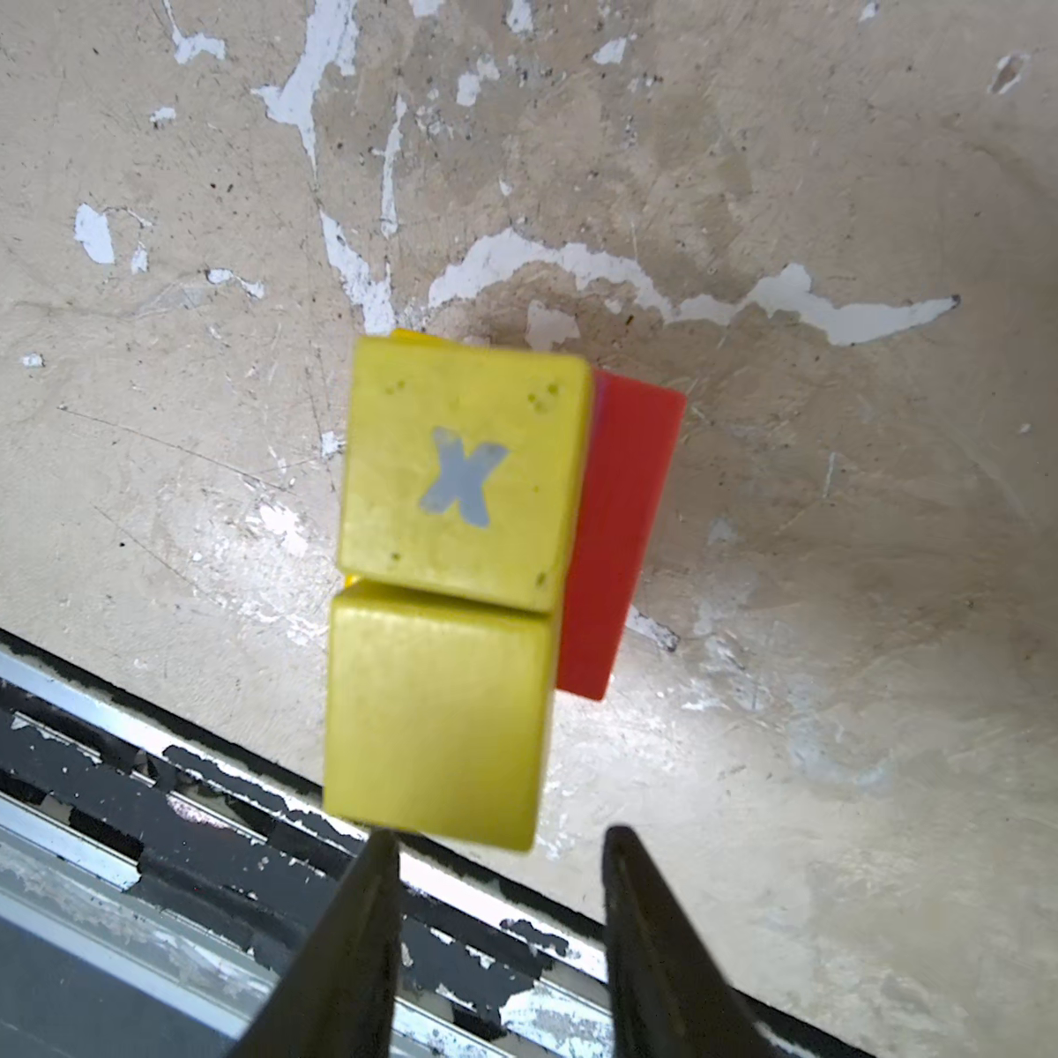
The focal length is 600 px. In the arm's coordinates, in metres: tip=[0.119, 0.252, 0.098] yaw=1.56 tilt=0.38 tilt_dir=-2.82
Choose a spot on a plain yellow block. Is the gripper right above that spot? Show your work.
Plain yellow block: pixel (442, 670)
Going straight down, the gripper lands at: (527, 668)
Error right in the picture: about -0.004 m
Error up in the picture: about 0.035 m
Picture right, in the arm's axes = (cos(yaw), sin(yaw)) = (cos(1.56), sin(1.56)) = (0.011, 1.000)
Picture up, in the arm's axes = (-sin(yaw), cos(yaw)) = (-1.000, 0.011)
Move = error right * picture right + error up * picture up = -0.004 * (0.011, 1.000) + 0.035 * (-1.000, 0.011) = (-0.035, -0.004) m
Target = tip + move = (0.119, 0.252) + (-0.035, -0.004) = (0.084, 0.248) m
Length of the move = sqrt((-0.035)^2 + (-0.004)^2) = 0.035 m
Lined up (within 0.02 m)? 0.035 >= 0.02, so no
